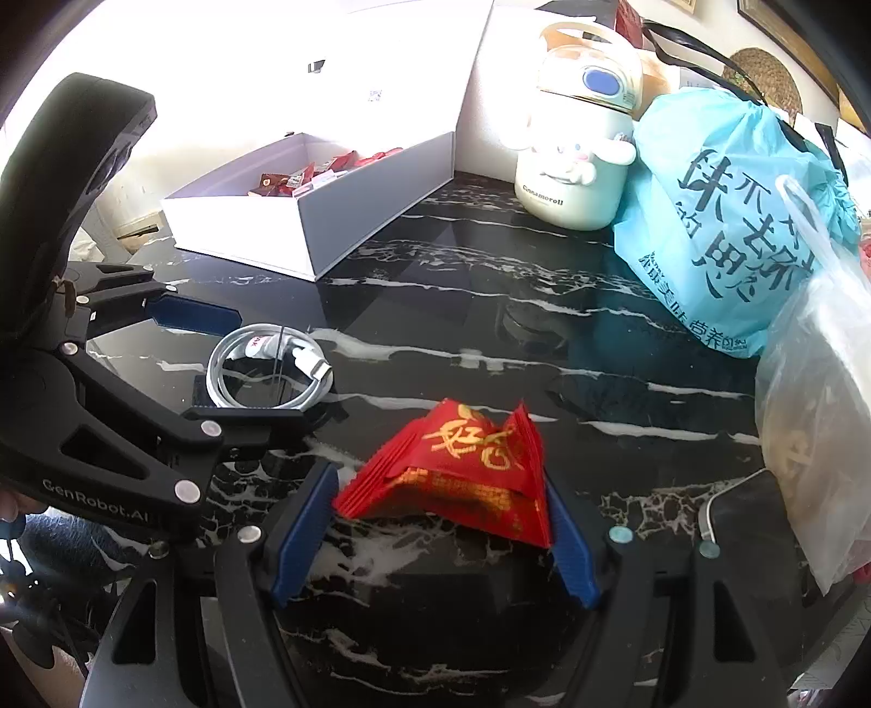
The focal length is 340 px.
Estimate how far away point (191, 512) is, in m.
0.062
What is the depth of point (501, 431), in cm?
10.4
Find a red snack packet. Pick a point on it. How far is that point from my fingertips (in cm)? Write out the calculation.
Where the fingertips would meet: pixel (436, 469), depth ≈ 12.9 cm
Red snack packet: pixel (458, 468), depth ≈ 9.2 cm
Ahead = object depth − fingertip depth = 9.2 − 12.9 = -3.7 cm
Right of the fingertips ≈ 0.6 cm
Down from the fingertips ≈ -1.0 cm
Straight-line distance = √(ahead² + right² + down²) = √((-3.7)² + 0.6² + (-1.0)²) = 3.9 cm
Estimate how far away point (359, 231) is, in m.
0.226
